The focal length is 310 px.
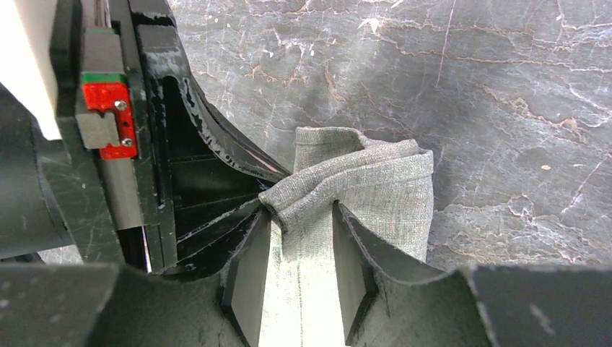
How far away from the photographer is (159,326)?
0.042 metres

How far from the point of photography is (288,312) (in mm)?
195

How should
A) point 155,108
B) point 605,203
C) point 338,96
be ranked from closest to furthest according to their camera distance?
1. point 155,108
2. point 605,203
3. point 338,96

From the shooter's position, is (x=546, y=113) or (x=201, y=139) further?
(x=546, y=113)

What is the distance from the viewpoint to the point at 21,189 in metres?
0.081

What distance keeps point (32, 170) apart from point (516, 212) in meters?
0.195

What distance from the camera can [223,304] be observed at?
6.2 centimetres

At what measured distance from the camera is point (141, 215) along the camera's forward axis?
0.090 meters

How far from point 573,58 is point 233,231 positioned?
0.178m

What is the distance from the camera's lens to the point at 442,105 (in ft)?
0.567

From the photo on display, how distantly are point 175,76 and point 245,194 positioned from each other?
77 mm

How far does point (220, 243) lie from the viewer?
0.095 metres

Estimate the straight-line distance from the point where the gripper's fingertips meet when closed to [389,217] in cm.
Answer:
4.5

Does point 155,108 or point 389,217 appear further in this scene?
point 389,217

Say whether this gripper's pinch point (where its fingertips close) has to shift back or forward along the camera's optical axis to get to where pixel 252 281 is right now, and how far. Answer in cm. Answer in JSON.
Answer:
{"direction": "back", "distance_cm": 5.5}

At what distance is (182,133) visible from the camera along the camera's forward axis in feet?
0.325

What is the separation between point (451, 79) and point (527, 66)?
3.6cm

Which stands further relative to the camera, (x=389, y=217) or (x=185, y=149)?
(x=389, y=217)

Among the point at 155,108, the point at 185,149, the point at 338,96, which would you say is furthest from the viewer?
the point at 338,96

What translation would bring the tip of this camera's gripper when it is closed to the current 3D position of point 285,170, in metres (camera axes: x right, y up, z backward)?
(-0.008, 0.019, -0.013)

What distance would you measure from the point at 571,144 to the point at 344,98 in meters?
0.119

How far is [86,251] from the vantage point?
8.8cm

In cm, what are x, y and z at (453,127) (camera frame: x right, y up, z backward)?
(8.2, 2.6, -17.0)

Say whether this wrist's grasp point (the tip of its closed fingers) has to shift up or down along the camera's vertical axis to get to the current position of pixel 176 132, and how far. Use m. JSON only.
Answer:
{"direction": "up", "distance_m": 0.030}

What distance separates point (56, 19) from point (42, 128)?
0.091 ft

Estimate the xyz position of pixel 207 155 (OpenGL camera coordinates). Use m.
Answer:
(-0.035, 0.007, -0.114)

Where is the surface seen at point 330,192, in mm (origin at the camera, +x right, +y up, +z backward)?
(12, -8, -145)
